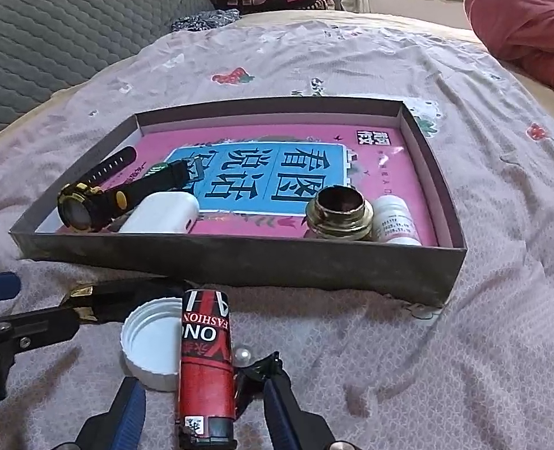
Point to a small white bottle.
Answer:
(395, 227)

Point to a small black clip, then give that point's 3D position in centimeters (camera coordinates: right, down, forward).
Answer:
(260, 370), at (-0.6, 6.4, 14.3)

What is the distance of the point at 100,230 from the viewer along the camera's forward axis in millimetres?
228

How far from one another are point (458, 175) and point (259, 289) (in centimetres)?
20.7

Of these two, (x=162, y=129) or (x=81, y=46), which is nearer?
(x=162, y=129)

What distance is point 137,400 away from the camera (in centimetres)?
9.4

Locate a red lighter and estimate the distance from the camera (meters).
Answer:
[207,365], 0.134 meters

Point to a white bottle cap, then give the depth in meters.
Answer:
(151,342), 0.159 meters

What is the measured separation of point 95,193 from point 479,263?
25.8 centimetres

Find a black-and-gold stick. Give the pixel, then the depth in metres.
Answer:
(109, 300), 0.180 metres

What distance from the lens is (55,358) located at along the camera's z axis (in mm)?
158

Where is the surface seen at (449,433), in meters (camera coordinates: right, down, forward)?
(0.082, 0.083, 0.117)

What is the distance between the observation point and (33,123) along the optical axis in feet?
1.57

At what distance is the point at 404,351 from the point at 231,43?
0.81 m

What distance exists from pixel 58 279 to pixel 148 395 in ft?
0.36

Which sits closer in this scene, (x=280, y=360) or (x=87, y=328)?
(x=280, y=360)

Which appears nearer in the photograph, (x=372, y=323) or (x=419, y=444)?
(x=419, y=444)

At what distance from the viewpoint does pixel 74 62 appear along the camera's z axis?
798mm

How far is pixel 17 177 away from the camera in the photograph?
33.5 cm

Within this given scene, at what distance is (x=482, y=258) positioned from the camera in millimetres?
192

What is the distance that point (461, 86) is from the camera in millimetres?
480

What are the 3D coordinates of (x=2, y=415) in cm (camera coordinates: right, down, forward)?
(-15.2, 10.2, 12.5)
